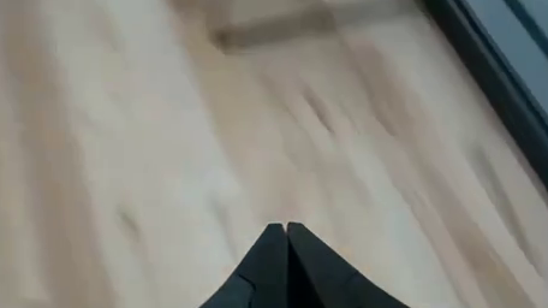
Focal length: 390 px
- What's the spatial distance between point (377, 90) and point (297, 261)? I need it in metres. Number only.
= 0.280
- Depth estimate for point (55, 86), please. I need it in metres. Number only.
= 0.278
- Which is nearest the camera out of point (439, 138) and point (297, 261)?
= point (297, 261)
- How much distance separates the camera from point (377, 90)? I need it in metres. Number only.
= 0.336
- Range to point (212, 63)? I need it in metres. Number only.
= 0.315
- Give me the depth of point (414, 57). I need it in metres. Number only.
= 0.362
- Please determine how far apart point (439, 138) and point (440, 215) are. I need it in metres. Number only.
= 0.067
